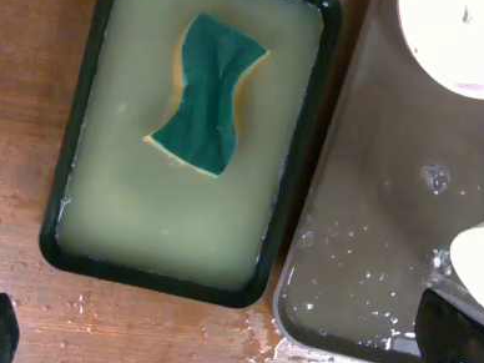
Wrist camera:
The side offset from the fingertips to the small tray at 186,287 works out to 31 millimetres left.
The TCP, moving up or down in the tool frame to center on the sponge, needs to go 10 millimetres up.
Only counting the approach direction, the small tray at 186,287 is forward of the fingertip plane by 211 millimetres.
